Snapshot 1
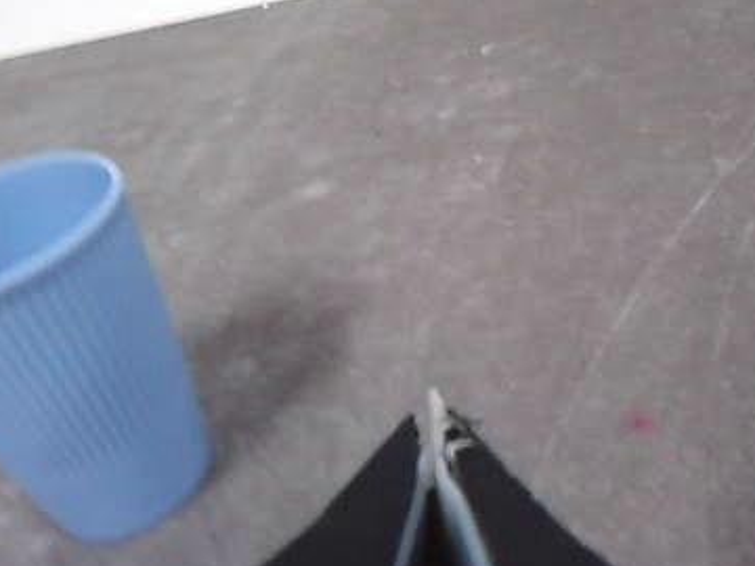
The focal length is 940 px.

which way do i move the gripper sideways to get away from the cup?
right
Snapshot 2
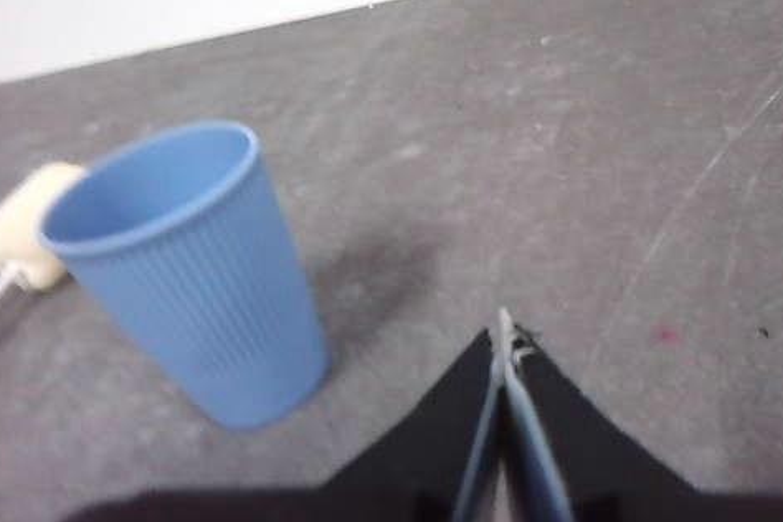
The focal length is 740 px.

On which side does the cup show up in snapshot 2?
left
